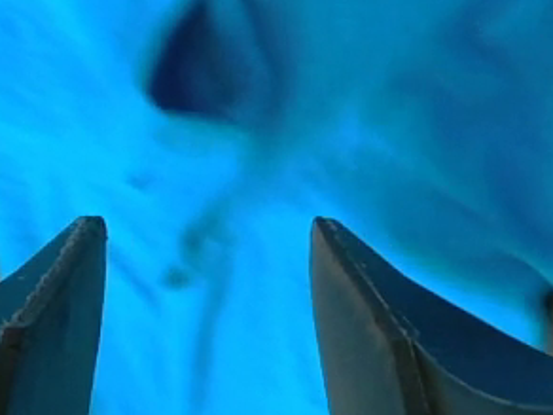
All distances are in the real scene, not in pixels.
Measured point to point, point 461,198 and point 434,408 are 9 cm apart.
Point 213,313 is more remote from the camera than point 434,408 by 16 cm.
Point 538,222 appears at a camera distance of 15 cm.
The nearer to the camera, of point 461,198 and point 387,319, is point 387,319.
